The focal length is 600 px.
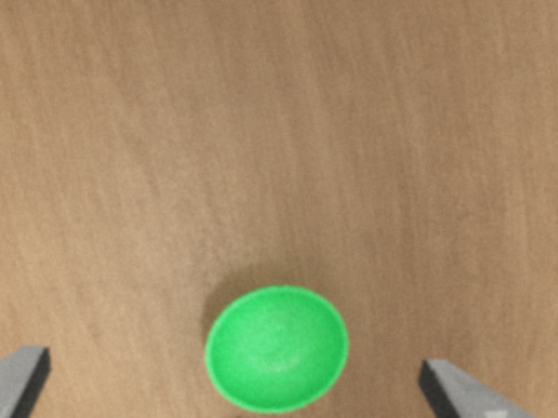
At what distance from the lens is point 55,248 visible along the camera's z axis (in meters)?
0.363

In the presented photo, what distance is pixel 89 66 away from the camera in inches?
13.35

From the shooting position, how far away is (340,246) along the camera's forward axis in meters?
0.392

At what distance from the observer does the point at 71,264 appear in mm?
367

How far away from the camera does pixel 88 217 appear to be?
36.2 cm

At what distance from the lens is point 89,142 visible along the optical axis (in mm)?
350

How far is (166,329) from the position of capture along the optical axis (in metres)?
0.389

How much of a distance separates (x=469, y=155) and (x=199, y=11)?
20.1 centimetres

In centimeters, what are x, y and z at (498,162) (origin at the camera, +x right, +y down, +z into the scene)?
(15.4, -3.1, 39.6)

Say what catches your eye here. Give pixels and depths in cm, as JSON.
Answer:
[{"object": "bowl", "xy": [277, 349], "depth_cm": 40.0}]

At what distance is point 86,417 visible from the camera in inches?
15.62

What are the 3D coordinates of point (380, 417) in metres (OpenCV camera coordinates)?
(0.081, 0.157, 0.433)
